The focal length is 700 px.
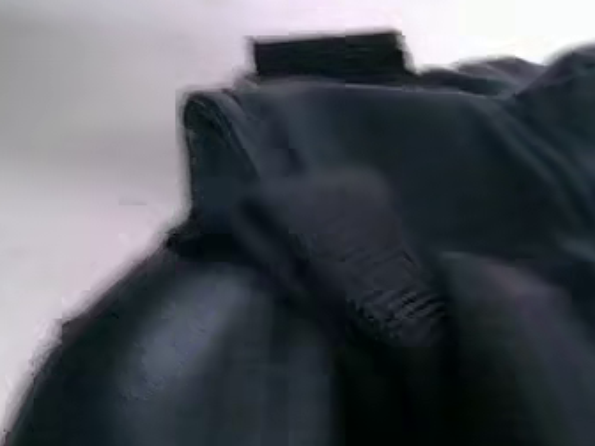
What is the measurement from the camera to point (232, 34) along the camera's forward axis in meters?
0.236

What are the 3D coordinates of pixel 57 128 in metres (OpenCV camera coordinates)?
(-0.067, -0.026, 0.193)

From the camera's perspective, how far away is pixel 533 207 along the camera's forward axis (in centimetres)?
15.3

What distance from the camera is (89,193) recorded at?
185mm

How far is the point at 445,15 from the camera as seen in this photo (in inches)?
11.25

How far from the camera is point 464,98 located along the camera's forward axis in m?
0.153

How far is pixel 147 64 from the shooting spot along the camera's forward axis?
21.7cm

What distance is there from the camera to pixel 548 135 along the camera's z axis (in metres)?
0.161

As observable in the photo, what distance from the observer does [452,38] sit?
0.279 meters

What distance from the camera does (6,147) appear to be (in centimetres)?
18.4
